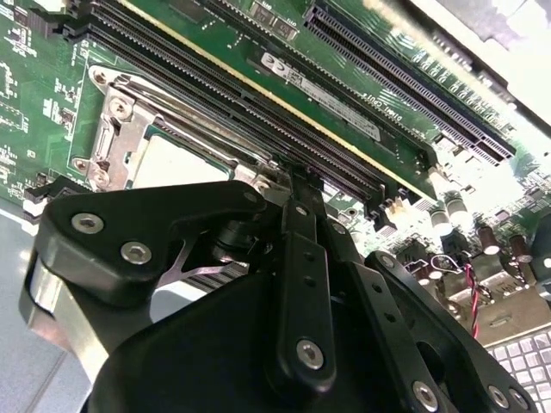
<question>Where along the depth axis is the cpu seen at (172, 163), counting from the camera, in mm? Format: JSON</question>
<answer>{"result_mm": 154}</answer>
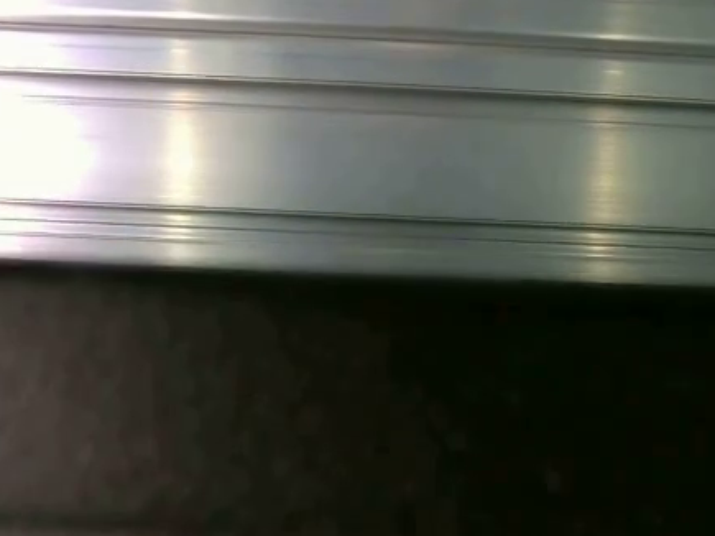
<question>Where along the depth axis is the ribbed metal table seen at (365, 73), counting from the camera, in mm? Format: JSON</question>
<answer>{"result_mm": 196}</answer>
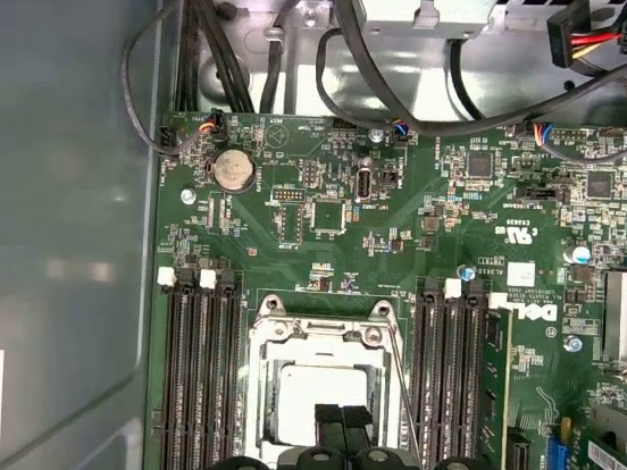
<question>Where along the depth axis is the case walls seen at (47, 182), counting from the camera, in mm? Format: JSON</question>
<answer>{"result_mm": 145}</answer>
